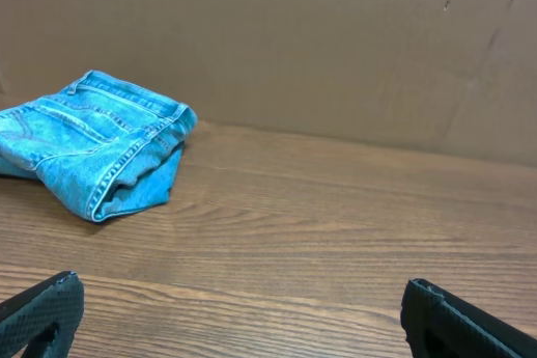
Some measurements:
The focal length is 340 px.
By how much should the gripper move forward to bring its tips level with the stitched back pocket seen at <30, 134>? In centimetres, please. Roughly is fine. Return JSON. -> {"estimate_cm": 28}
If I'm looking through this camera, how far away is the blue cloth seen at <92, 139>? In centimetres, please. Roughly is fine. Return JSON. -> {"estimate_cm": 40}
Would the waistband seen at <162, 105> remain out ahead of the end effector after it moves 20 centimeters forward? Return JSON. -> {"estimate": true}
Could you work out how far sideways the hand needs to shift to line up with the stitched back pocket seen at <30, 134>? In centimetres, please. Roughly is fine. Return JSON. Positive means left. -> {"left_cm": 24}
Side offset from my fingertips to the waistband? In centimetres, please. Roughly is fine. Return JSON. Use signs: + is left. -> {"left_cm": 12}
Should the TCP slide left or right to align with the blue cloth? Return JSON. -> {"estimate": "left"}
